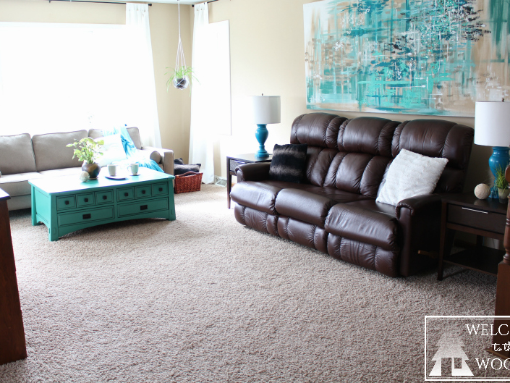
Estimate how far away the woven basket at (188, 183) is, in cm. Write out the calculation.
Edges: (174, 182), (201, 182)
Physical size ≈ 34.4 cm
Size in pixels = 201 - 174 = 27 px
Focal length ≈ 490 px
Depth = focal length · physical size / size in pixels = 490 · 34.4 / 27 = 624.3 cm
